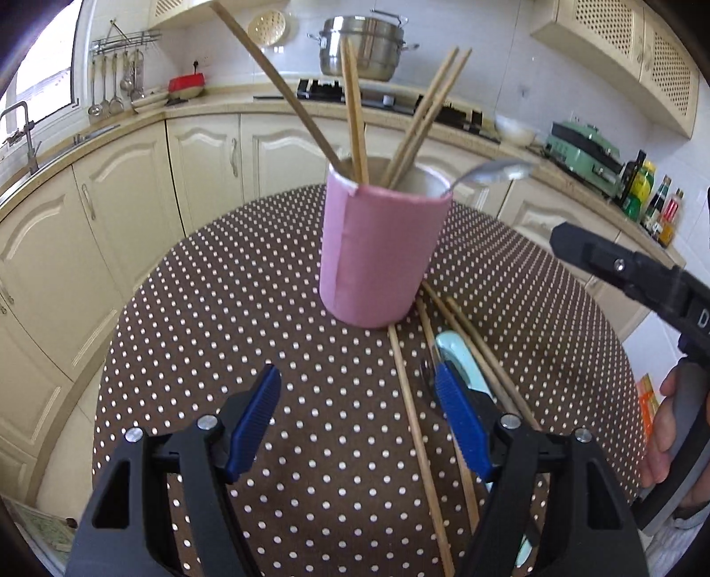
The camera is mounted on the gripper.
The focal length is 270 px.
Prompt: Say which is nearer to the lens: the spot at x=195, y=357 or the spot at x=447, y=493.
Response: the spot at x=447, y=493

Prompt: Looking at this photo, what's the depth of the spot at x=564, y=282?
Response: 12.1 inches

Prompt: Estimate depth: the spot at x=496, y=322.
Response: 9.3 inches

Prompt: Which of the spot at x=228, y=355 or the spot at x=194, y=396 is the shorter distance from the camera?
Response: the spot at x=194, y=396

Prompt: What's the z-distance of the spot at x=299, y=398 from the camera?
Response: 6.4 inches

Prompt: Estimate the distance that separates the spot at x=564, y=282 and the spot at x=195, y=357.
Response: 17.3 inches

